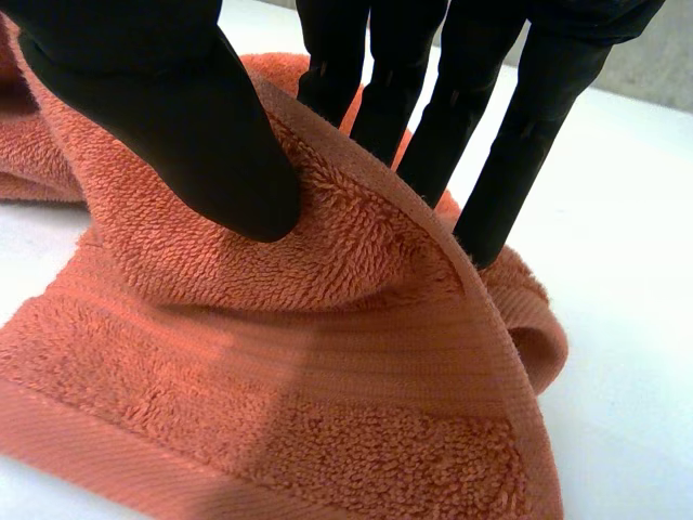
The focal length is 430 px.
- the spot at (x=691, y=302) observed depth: 21.9 cm
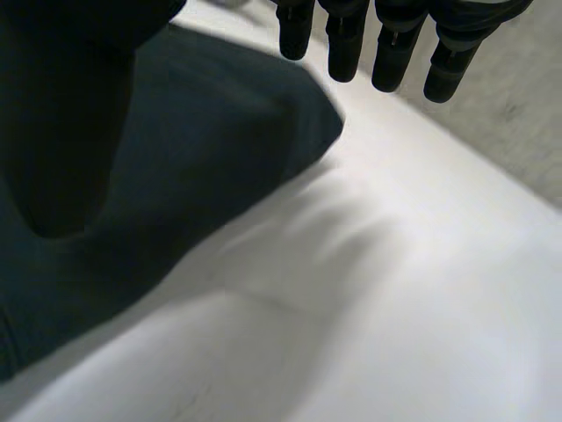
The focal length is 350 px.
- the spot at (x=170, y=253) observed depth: 16.8 cm
